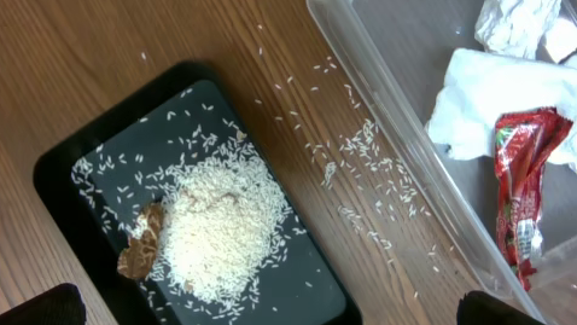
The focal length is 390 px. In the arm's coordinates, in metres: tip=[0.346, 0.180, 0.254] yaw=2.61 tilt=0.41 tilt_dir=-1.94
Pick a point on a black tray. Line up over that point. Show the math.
Black tray: at (313, 318)
Where the gripper would land: (292, 190)
Error right in the image ≈ 0.021 m
Error up in the image ≈ -0.119 m
Image right, in the arm's axes = (cos(yaw), sin(yaw)) = (cos(2.61), sin(2.61)) = (-0.862, 0.507)
Image up, in the arm's axes = (-sin(yaw), cos(yaw)) = (-0.507, -0.862)
Move = error right * image right + error up * image up = 0.021 * (-0.862, 0.507) + (-0.119) * (-0.507, -0.862) = (0.042, 0.113) m
New position = tip + move = (0.346, 0.180) + (0.042, 0.113) = (0.388, 0.293) m
Length of the move = sqrt(0.042^2 + 0.113^2) = 0.121 m
Already lined up (within 0.02 m)? 0.121 >= 0.02, so no
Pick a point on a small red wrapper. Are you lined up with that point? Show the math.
Small red wrapper: at (530, 132)
Where the gripper would land: (292, 190)
Error right in the image ≈ 0.181 m
Error up in the image ≈ 0.052 m
Image right, in the arm's axes = (cos(yaw), sin(yaw)) = (cos(2.61), sin(2.61)) = (-0.862, 0.507)
Image up, in the arm's axes = (-sin(yaw), cos(yaw)) = (-0.507, -0.862)
Move = error right * image right + error up * image up = 0.181 * (-0.862, 0.507) + 0.052 * (-0.507, -0.862) = (-0.182, 0.047) m
New position = tip + move = (0.346, 0.180) + (-0.182, 0.047) = (0.164, 0.227) m
Length of the move = sqrt((-0.182)^2 + 0.047^2) = 0.188 m
Lined up (within 0.02 m)? 0.188 >= 0.02, so no
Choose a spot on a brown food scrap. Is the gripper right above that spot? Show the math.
Brown food scrap: at (139, 256)
Where the gripper would land: (292, 190)
Error right in the image ≈ -0.134 m
Error up in the image ≈ -0.060 m
Image right, in the arm's axes = (cos(yaw), sin(yaw)) = (cos(2.61), sin(2.61)) = (-0.862, 0.507)
Image up, in the arm's axes = (-sin(yaw), cos(yaw)) = (-0.507, -0.862)
Move = error right * image right + error up * image up = -0.134 * (-0.862, 0.507) + (-0.060) * (-0.507, -0.862) = (0.146, -0.016) m
New position = tip + move = (0.346, 0.180) + (0.146, -0.016) = (0.492, 0.164) m
Length of the move = sqrt(0.146^2 + (-0.016)^2) = 0.147 m
Lined up (within 0.02 m)? 0.147 >= 0.02, so no
